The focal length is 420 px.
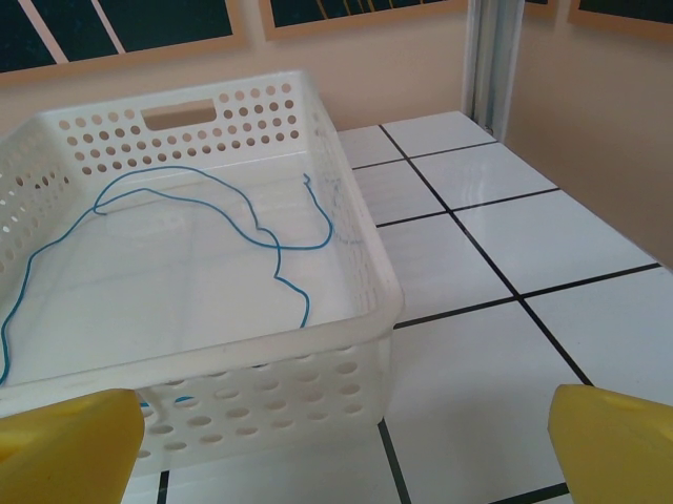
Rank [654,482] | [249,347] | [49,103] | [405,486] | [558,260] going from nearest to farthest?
[654,482] < [249,347] < [405,486] < [558,260] < [49,103]

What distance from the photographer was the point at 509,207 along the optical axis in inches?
12.47

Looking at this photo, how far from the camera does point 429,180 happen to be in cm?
36.2

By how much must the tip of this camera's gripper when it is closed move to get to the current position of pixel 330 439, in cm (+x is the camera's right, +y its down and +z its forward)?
(-0.5, 4.7, 9.1)

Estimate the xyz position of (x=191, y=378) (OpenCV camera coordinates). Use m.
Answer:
(-0.045, 0.038, 0.130)

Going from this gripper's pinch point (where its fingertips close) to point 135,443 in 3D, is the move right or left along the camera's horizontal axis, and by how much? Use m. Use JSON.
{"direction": "left", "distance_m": 0.047}

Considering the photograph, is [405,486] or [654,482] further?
[405,486]

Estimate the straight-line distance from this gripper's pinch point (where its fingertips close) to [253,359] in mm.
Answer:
46

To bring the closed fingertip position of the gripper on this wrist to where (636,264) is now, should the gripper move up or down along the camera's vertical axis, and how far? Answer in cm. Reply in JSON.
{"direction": "up", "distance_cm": 3.0}

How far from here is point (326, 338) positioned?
13.1 centimetres

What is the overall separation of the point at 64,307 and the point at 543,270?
31.4 cm

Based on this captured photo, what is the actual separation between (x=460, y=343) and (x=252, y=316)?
0.121m

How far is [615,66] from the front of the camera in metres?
0.324

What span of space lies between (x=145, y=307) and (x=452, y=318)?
192mm

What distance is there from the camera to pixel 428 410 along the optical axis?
19.3 cm

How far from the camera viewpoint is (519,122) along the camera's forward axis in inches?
17.80

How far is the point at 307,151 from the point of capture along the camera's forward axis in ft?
1.359

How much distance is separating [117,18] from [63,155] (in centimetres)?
13.8

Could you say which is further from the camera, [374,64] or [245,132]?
[374,64]

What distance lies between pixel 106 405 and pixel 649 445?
9.7 centimetres

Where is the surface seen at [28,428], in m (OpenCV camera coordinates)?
(-0.055, 0.031, 0.073)

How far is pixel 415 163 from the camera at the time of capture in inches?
15.37

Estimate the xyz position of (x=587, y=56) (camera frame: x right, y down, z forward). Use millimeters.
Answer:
(213, -170, 348)

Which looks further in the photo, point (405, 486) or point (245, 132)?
point (245, 132)

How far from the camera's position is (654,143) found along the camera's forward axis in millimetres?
302

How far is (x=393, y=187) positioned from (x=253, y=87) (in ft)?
0.524

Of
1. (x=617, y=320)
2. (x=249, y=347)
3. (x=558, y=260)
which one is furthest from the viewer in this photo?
(x=558, y=260)
